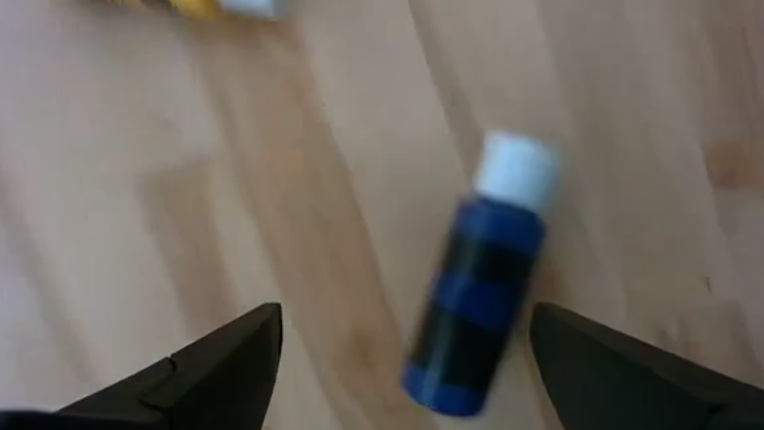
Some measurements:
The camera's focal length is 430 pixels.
| the blue paint bottle measured width | 0.031 meters |
| which farther the table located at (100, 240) vs the blue paint bottle | the table |
| point-to-point distance the blue paint bottle located at (477, 310)–the table | 0.160 meters |
| longest extent of the blue paint bottle | 0.100 meters |
